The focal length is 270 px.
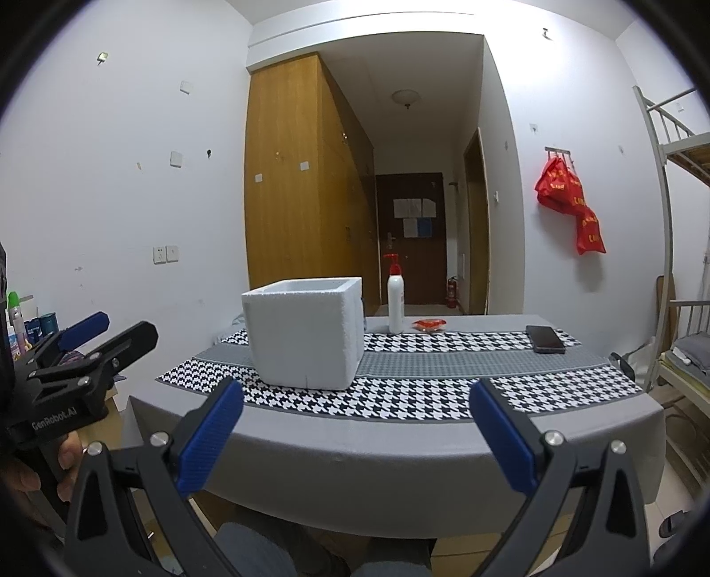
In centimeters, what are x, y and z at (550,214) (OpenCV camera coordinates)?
(117.2, -52.9, 125.8)

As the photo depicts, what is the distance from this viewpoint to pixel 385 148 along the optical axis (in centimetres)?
379.5

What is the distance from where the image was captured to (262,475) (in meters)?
0.307

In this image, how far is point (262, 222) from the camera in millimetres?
1793

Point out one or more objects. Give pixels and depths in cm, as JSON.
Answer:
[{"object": "black phone", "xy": [545, 338], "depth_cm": 51.6}, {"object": "white pump bottle", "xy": [395, 302], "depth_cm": 66.7}]

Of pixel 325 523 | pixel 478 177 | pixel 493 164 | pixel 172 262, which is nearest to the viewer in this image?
pixel 325 523

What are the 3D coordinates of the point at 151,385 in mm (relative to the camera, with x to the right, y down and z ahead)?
(-408, 167, 414)

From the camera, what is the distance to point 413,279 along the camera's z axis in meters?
4.141

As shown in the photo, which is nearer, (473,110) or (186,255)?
(186,255)

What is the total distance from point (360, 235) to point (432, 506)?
9.500 feet

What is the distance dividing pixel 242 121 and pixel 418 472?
2.249 m

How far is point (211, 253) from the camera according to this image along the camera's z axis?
1495mm

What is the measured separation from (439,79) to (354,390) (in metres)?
2.753

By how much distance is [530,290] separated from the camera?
1.386 meters

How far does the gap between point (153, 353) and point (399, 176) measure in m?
3.929

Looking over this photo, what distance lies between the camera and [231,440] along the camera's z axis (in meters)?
0.310

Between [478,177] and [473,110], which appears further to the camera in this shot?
[478,177]

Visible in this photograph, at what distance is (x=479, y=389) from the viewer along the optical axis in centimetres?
10.0
